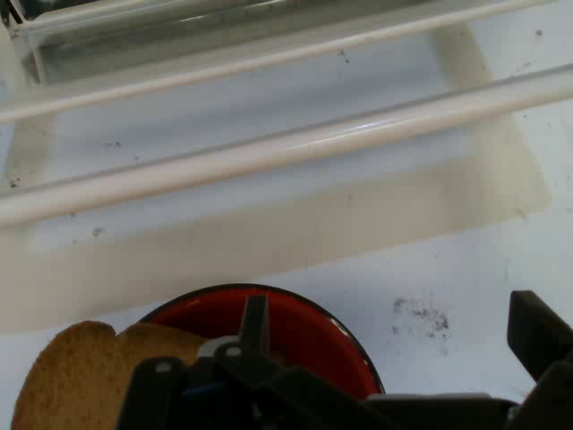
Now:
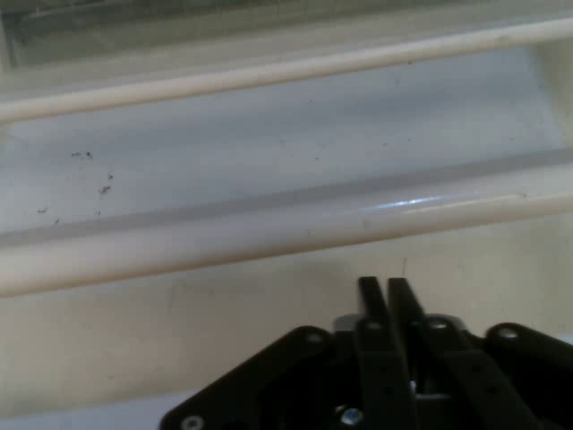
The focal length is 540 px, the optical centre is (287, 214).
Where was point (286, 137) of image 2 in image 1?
[262, 119]
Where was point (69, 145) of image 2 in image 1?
[100, 137]
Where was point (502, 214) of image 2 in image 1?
[387, 135]
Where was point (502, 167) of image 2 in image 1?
[386, 109]
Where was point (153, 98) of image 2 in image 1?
[184, 81]
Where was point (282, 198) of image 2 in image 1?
[261, 137]
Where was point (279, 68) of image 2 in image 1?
[253, 60]
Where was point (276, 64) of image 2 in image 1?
[251, 57]
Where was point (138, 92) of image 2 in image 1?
[176, 79]
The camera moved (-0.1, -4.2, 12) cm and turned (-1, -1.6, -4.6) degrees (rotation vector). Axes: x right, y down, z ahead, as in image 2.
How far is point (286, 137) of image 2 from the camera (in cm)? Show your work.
Match in image 1: (262, 119)
Lens distortion: small
Corrected for the turn = (262, 119) rotated by (1, 1.6, 4.6) degrees = (285, 108)
Disparity in y = 108 - 137 = -29 px
Pixels from centre = 108 - 214 = -106 px
Depth = (focal length * move down - pixels from centre * move ahead) / disparity = (540 * (-4.2) - (-106) * 12) / (-29) = (-2268 - (-1272)) / (-29) = -996 / (-29) = 34.3 cm
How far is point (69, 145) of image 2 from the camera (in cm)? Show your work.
Match in image 1: (100, 137)
Lens distortion: small
Corrected for the turn = (100, 137) rotated by (1, 1.6, 4.6) degrees = (123, 114)
Disparity in x = 123 - 69 = 54 px
Pixels from centre = 123 - 287 = -164 px
Depth = (focal length * move right - pixels from centre * move ahead) / disparity = (540 * (-0.1) - (-164) * 12) / 54 = (-54 - (-1968)) / 54 = 1914 / 54 = 35.4 cm
